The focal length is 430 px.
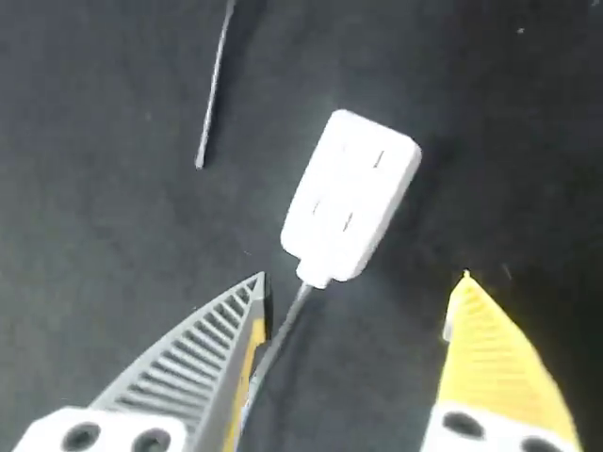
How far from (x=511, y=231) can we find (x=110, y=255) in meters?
0.167

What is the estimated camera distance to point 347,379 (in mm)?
155

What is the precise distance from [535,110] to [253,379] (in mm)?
137

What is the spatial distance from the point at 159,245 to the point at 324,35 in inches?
4.36

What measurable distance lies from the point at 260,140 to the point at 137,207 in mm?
68

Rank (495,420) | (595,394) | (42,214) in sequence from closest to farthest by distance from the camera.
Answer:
(495,420), (595,394), (42,214)

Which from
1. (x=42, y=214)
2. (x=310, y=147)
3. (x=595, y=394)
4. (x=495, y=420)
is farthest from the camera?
(x=42, y=214)

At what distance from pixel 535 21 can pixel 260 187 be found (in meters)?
0.108

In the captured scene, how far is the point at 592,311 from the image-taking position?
0.126 m

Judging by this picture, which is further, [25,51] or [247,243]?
[25,51]

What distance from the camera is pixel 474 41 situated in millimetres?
141

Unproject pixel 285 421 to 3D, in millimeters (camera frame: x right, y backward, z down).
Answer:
(-3, -164, 77)

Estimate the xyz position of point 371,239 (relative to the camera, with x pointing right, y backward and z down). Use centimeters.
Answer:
(2.5, -13.6, 0.6)

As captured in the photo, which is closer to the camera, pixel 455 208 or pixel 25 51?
pixel 455 208

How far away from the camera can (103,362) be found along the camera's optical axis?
0.201 m

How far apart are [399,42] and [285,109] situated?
0.154 ft

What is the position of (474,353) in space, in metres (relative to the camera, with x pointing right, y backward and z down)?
(0.039, -0.092, 0.028)

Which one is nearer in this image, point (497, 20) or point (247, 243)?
point (497, 20)

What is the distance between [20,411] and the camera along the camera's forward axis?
8.82 inches

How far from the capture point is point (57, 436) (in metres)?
0.070

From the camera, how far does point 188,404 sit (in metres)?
0.081

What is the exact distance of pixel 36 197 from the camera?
8.73 inches

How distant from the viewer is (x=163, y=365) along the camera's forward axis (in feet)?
0.298
